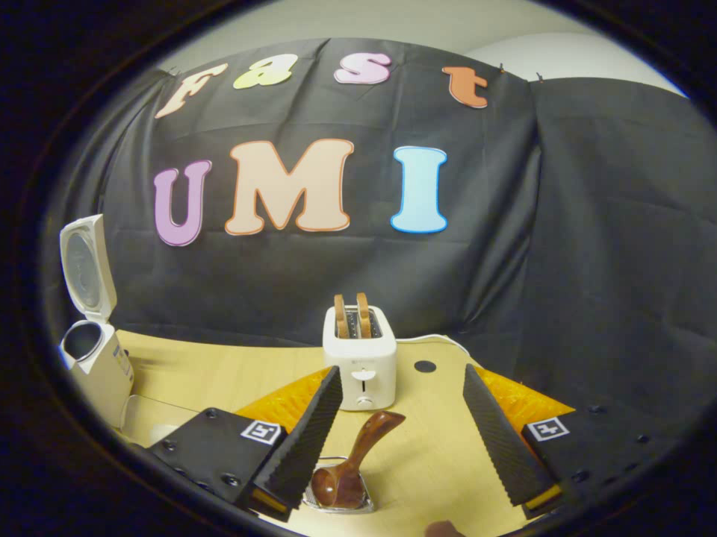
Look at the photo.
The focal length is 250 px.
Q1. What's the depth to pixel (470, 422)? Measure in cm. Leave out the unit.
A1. 31.9

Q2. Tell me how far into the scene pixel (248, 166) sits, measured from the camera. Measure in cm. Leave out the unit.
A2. 59.6

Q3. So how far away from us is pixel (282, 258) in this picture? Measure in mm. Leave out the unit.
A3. 702

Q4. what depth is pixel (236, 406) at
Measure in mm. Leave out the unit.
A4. 364

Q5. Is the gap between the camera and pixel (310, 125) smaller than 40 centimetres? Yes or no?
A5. No

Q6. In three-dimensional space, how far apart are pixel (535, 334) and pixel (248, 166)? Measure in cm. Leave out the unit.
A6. 116.0

